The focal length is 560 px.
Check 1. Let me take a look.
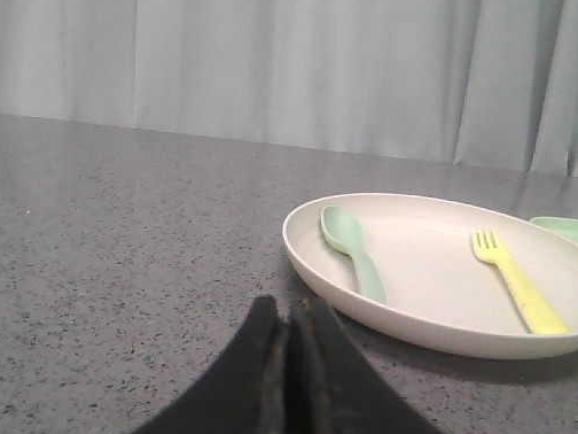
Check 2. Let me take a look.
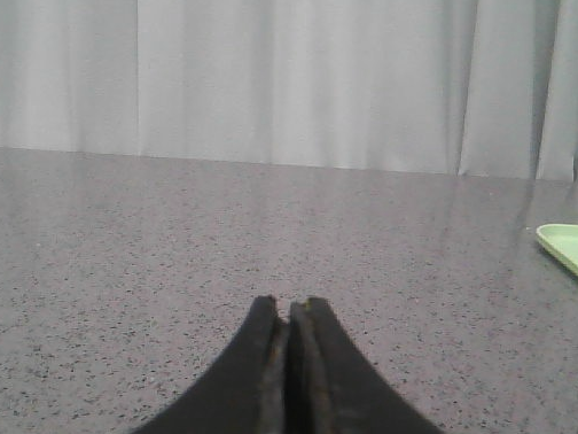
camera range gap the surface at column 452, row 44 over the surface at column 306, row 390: 63 centimetres
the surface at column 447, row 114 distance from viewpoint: 75 centimetres
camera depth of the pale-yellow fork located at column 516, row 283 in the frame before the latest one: 38 centimetres
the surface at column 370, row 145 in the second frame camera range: 77 centimetres
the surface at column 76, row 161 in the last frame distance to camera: 73 centimetres
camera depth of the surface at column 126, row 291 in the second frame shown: 38 centimetres
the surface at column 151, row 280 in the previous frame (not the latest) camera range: 36 centimetres
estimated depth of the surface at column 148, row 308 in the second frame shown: 36 centimetres
